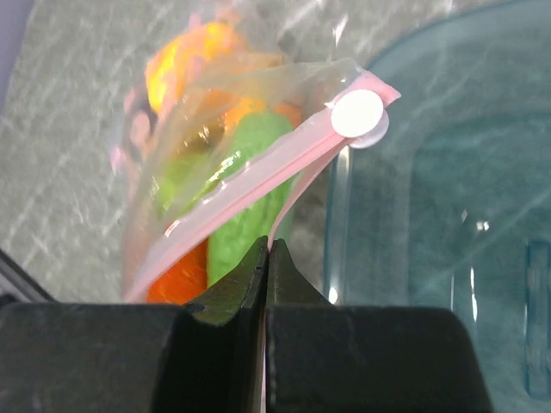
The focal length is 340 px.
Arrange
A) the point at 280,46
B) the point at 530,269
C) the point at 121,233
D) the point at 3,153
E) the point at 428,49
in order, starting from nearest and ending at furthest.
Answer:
the point at 428,49 → the point at 530,269 → the point at 280,46 → the point at 121,233 → the point at 3,153

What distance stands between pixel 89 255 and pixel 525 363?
461 mm

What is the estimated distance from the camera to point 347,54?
0.299 metres

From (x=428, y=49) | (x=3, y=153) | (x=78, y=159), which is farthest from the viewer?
(x=3, y=153)

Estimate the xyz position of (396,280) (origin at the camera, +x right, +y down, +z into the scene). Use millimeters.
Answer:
(92, 61, 271)

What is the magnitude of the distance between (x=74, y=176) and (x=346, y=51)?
379 millimetres

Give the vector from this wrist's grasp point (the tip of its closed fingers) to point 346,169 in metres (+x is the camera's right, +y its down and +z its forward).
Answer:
(0.061, -0.049, 0.145)

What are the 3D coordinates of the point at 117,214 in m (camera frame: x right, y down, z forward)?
(-0.200, 0.012, 0.409)

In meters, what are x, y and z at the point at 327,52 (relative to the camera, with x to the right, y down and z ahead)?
(0.042, -0.140, 0.307)

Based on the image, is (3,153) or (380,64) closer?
(380,64)

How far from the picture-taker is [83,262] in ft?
1.413

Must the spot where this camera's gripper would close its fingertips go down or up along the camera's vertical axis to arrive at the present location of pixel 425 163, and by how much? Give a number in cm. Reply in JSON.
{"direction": "up", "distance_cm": 5.1}

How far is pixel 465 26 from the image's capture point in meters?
0.190

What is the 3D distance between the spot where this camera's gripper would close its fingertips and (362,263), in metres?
0.156

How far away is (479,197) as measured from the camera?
250 millimetres

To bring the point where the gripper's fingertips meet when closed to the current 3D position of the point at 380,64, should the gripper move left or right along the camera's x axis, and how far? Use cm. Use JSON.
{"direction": "right", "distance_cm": 6.7}

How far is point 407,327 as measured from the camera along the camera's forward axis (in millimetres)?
32

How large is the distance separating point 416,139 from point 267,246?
191 mm

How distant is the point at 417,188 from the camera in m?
0.268

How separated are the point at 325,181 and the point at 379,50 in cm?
12.1

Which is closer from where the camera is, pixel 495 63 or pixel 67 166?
pixel 495 63

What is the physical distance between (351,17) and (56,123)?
42.1 cm

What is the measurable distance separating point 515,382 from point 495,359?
1.8 cm

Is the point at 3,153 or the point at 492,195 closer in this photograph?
the point at 492,195

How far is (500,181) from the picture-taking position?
0.245m

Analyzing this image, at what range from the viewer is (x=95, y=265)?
42.2 cm

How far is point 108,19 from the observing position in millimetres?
438
